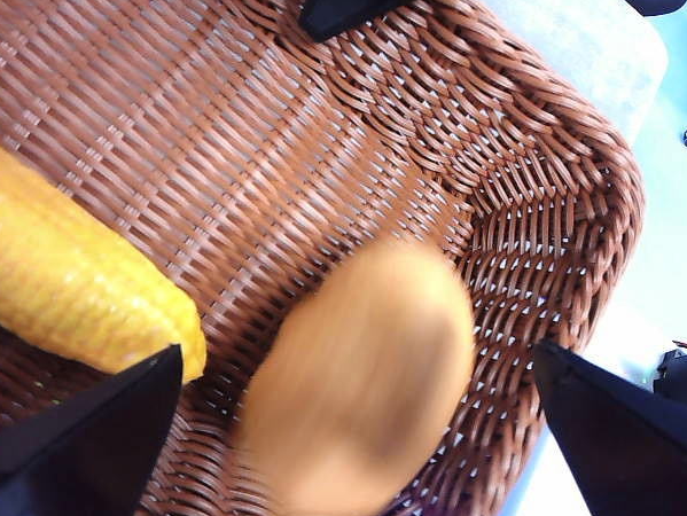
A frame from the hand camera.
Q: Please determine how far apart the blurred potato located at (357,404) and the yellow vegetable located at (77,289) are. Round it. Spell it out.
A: Eleven centimetres
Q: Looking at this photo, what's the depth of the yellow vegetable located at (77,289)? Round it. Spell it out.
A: Nineteen centimetres
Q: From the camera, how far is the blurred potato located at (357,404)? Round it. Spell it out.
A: Twenty-one centimetres
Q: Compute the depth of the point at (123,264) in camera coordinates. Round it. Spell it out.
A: Twenty centimetres
